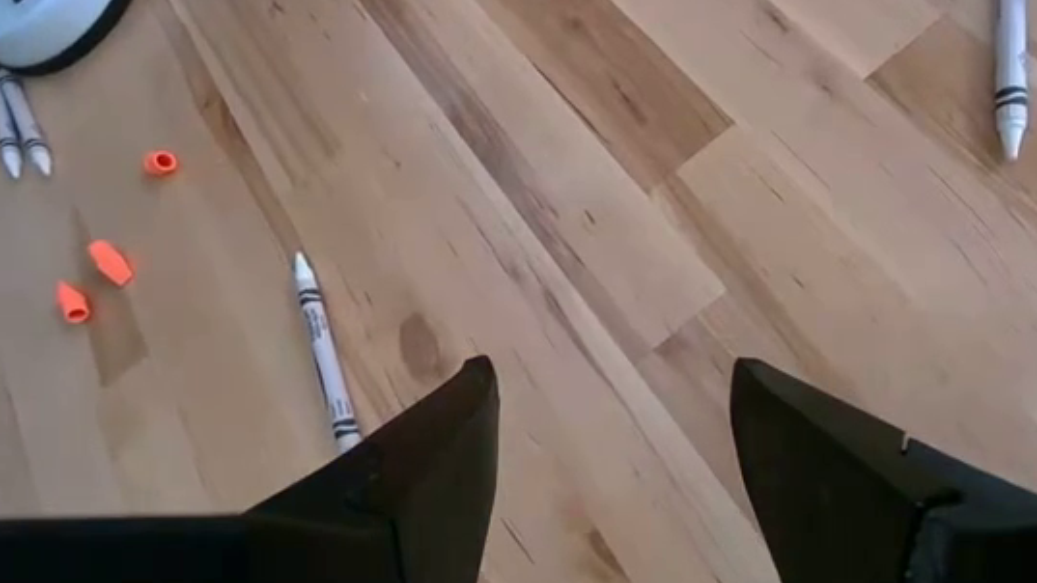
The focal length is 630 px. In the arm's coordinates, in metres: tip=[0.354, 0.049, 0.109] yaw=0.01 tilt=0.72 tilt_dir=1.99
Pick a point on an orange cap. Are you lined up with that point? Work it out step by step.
Orange cap: pixel (111, 259)
Spot straight below the gripper: (711, 423)
Offset right in the picture ≈ -0.289 m
Offset up in the picture ≈ 0.084 m
Picture right, in the arm's axes = (cos(yaw), sin(yaw)) = (cos(0.01), sin(0.01)) = (1.000, 0.010)
Picture up, in the arm's axes = (-sin(yaw), cos(yaw)) = (-0.010, 1.000)
Move = offset right * picture right + offset up * picture up = -0.289 * (1.000, 0.010) + 0.084 * (-0.010, 1.000) = (-0.290, 0.081) m
New position = tip + move = (0.354, 0.049) + (-0.290, 0.081) = (0.064, 0.130) m
Length of the move = sqrt((-0.290)^2 + 0.081^2) = 0.301 m
Lined up (within 0.02 m)? 0.301 >= 0.02, so no
